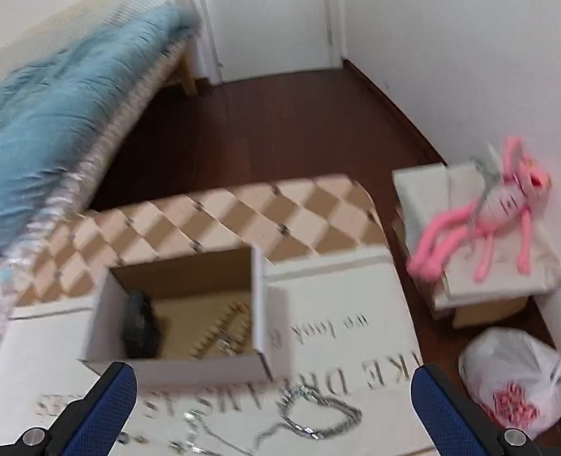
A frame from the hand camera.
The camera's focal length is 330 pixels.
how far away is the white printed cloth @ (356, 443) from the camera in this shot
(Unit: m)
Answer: 0.246 m
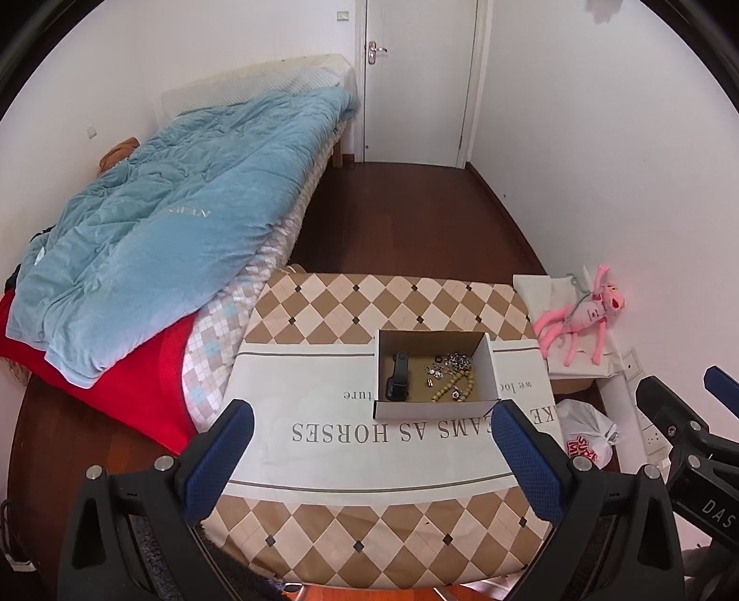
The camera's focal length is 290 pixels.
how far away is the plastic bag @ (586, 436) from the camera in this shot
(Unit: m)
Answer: 0.613 m
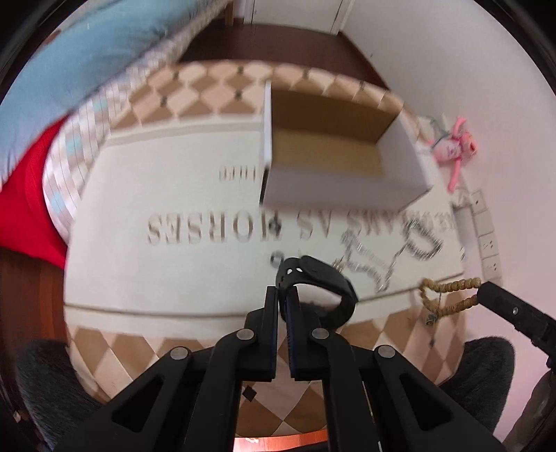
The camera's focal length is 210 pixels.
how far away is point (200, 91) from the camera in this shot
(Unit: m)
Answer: 0.268 m
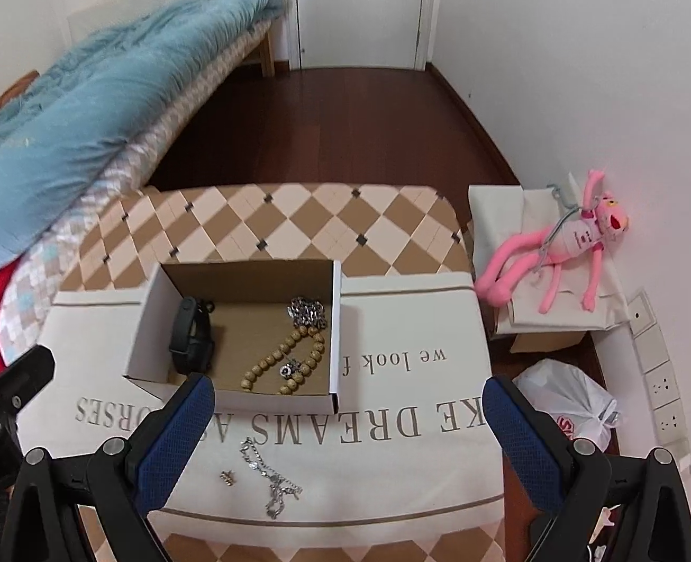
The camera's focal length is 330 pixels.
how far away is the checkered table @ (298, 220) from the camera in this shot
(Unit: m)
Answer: 0.411 m
